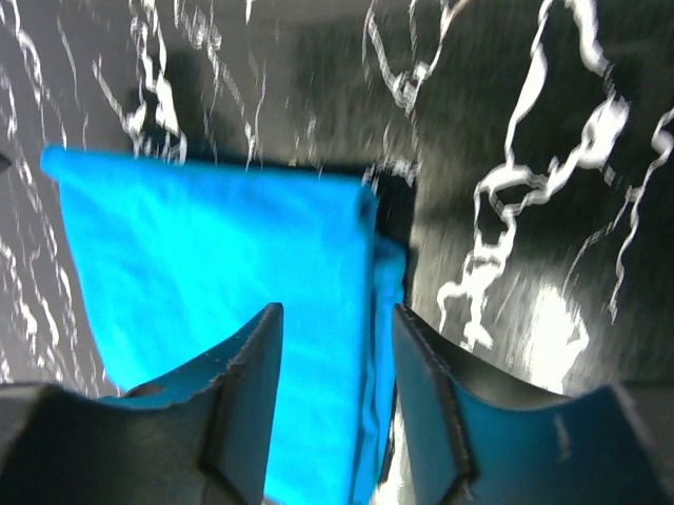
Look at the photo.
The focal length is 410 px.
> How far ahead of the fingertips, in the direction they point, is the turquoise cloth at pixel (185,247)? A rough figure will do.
0.07 meters
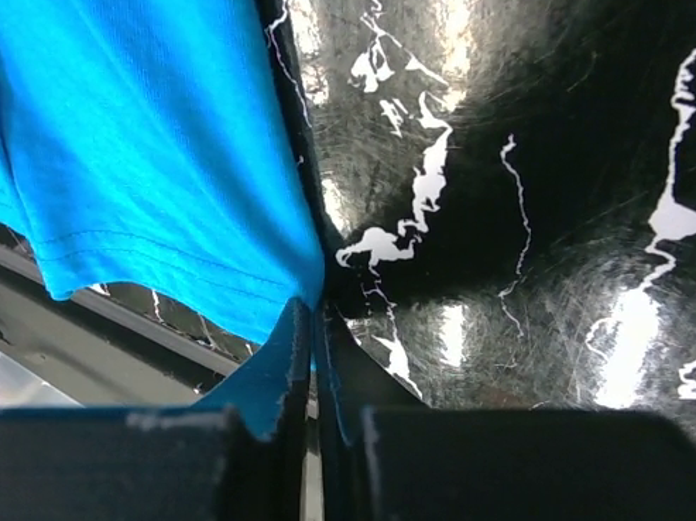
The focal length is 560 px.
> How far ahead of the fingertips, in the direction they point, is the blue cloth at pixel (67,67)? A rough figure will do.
0.04 meters
